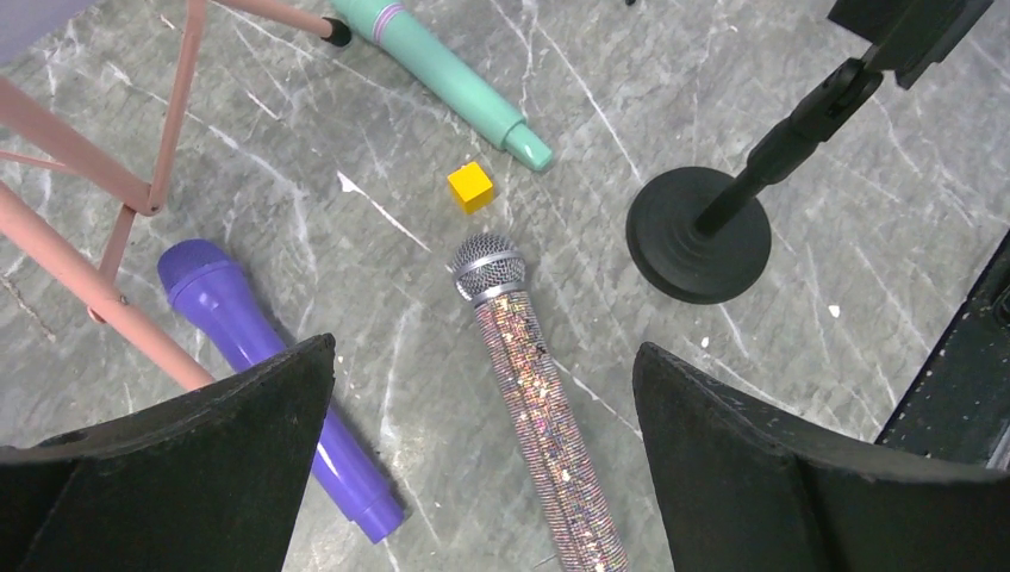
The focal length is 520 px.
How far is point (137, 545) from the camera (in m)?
0.07
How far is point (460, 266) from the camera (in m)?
0.35
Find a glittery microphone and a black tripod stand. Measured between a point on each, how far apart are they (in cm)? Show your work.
Glittery microphone: pixel (488, 265), depth ≈ 33.5 cm
Black tripod stand: pixel (699, 229), depth ≈ 38.0 cm
Offset across the image ≈ 15.8 cm
Depth offset = 38.0 - 33.5 = 4.5 cm
Total distance = sqrt(offset across the image^2 + depth offset^2) = sqrt(15.8^2 + 4.5^2) = 16.4 cm
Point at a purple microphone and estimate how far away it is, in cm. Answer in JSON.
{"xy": [201, 274], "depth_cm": 32.9}
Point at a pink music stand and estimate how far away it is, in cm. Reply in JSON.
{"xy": [124, 318], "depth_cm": 23.8}
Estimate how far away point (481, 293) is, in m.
0.34
